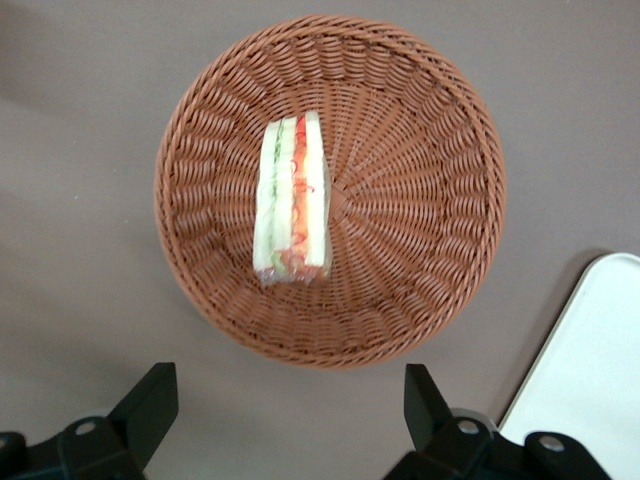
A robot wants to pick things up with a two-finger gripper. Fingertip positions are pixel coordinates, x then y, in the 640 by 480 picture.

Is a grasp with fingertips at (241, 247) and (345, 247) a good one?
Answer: Yes

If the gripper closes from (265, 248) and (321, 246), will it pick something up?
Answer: No

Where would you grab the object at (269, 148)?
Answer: [[233, 231], [351, 216]]

